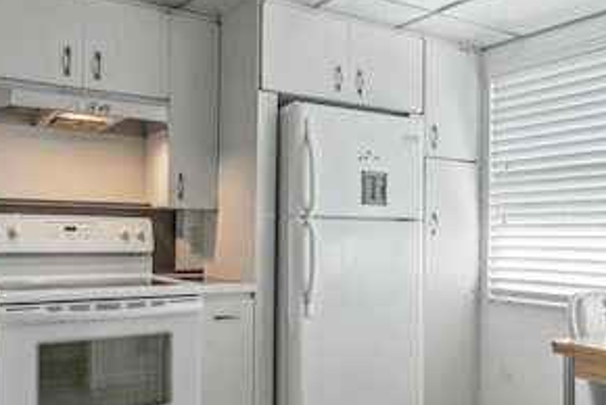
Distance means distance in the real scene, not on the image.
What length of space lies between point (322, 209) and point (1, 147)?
159 centimetres

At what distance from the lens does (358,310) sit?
327 centimetres

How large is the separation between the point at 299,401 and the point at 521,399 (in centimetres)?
138

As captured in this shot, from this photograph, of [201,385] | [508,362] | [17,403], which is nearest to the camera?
[17,403]

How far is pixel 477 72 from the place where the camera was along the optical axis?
4.00 m

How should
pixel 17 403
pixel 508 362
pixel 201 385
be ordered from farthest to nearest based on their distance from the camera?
pixel 508 362 > pixel 201 385 > pixel 17 403

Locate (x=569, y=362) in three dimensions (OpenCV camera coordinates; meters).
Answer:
(1.04, 0.62, 2.51)

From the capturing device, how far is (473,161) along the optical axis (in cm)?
396

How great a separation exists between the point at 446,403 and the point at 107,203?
2.24m

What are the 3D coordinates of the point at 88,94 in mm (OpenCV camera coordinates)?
(-1021, -513, 3080)

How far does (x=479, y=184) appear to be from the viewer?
396 centimetres

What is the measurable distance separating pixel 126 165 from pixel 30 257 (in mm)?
695

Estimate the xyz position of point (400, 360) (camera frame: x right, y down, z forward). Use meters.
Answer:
(0.52, 0.84, 3.42)

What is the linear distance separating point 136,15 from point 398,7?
4.33 feet

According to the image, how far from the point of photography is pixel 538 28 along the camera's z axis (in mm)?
3597

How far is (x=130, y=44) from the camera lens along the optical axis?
320 cm

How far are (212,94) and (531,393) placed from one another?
2.40 m

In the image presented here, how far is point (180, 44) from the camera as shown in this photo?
3.36m

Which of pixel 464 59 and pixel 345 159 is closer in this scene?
pixel 345 159

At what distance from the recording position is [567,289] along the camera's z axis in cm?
347

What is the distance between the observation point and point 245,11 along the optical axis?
10.6ft

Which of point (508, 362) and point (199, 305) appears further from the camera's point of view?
point (508, 362)

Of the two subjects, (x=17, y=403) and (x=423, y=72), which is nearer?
(x=17, y=403)
